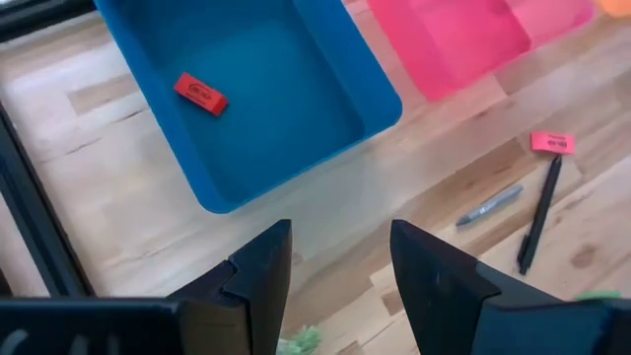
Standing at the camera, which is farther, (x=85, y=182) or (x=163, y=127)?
(x=85, y=182)

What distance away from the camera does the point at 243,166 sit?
312mm

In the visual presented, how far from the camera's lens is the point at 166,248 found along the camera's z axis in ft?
0.96

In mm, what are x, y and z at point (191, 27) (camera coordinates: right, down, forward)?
(-129, -157, 325)

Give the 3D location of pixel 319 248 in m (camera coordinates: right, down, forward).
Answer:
(0.002, 0.067, 0.312)

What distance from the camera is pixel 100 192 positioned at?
0.954 feet

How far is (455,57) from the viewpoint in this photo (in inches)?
14.49

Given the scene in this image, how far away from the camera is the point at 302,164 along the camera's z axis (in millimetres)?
322

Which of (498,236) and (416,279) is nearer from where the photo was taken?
(416,279)

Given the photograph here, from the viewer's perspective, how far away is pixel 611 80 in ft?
1.30

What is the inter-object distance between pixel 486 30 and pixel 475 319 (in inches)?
16.46

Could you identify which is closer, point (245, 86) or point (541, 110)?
point (245, 86)

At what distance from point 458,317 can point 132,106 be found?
13.13 inches

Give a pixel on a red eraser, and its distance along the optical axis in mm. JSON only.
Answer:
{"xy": [202, 94], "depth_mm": 307}

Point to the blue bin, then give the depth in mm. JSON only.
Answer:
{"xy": [295, 108], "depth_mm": 329}

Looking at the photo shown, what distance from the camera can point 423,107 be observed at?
352 mm

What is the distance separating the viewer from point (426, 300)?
0.08m

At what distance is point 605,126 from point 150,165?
0.52m

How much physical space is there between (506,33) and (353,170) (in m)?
0.26
